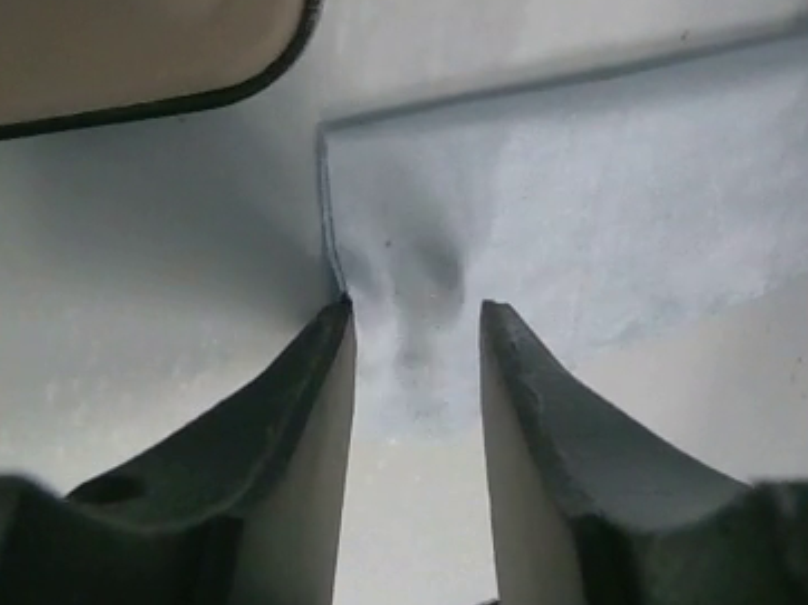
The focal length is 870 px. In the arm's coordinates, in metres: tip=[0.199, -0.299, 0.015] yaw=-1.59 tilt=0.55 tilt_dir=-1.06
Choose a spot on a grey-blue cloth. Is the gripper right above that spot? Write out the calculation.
Grey-blue cloth: at (628, 202)
Going straight down, the gripper lands at: (394, 287)
Gap right in the picture ≈ 0.051 m
Gap up in the picture ≈ 0.001 m
Picture right, in the arm's axes = (cos(yaw), sin(yaw)) = (cos(-1.59), sin(-1.59)) = (-0.019, -1.000)
Picture up, in the arm's axes = (-sin(yaw), cos(yaw)) = (1.000, -0.019)
Move = gap right × picture right + gap up × picture up = 0.051 × (-0.019, -1.000) + 0.001 × (1.000, -0.019) = (0.000, -0.051) m
New position = tip + move = (0.199, -0.299) + (0.000, -0.051) = (0.199, -0.350) m
Distance to move = √(0.000² + (-0.051)²) = 0.051 m
Lined up (within 0.02 m)? 0.051 ≥ 0.02, so no
